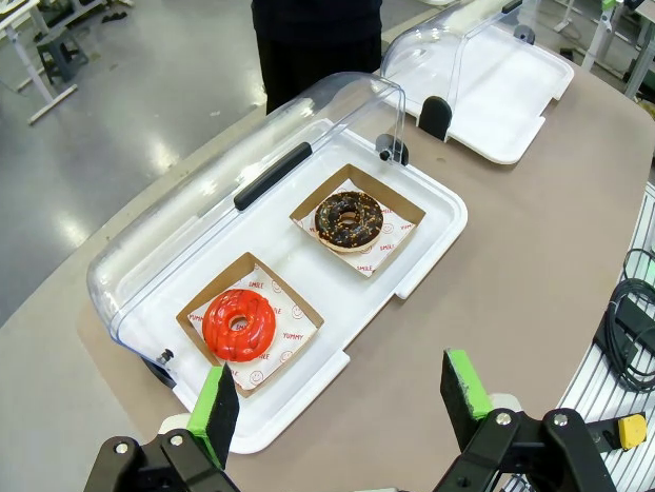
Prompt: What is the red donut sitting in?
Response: The red donut is in a small cardboard box lined with printed paper.

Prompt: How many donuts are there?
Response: Two

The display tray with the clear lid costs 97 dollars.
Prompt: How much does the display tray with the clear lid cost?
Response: 97 dollars

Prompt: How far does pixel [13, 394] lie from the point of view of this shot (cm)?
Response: 114.4 centimetres

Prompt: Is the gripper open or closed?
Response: Open

